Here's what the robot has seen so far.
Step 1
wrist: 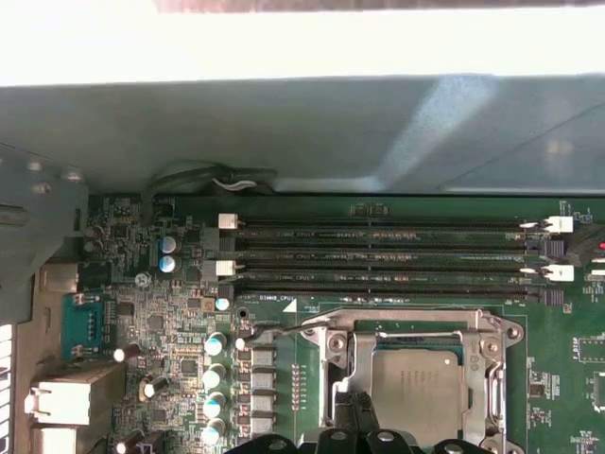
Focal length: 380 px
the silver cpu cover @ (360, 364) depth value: 16.6 cm
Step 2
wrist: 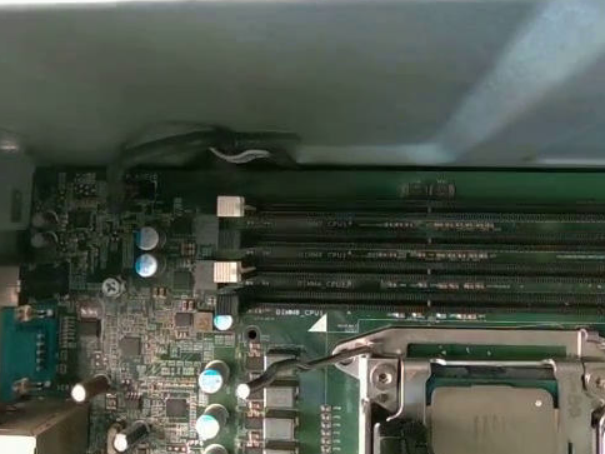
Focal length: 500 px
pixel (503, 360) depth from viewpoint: 16.0 cm
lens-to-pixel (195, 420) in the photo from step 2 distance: 17.4 cm
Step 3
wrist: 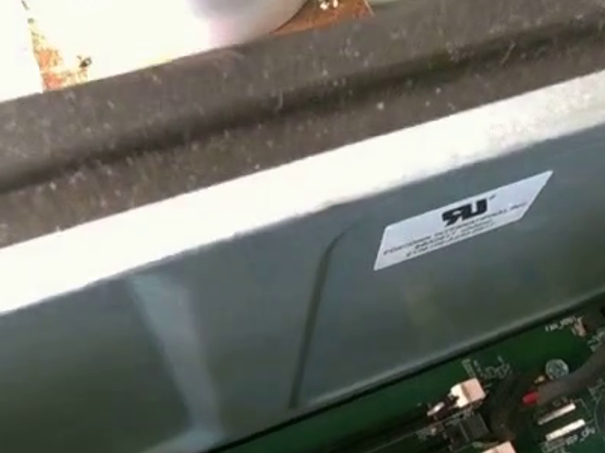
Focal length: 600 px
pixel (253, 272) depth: 8.7 cm
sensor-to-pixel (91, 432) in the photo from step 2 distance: 17.9 cm
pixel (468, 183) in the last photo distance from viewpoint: 8.8 cm
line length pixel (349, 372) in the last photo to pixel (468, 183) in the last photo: 9.0 cm
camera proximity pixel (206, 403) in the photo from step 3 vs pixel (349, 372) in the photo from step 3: pixel (206, 403) in the photo from step 3
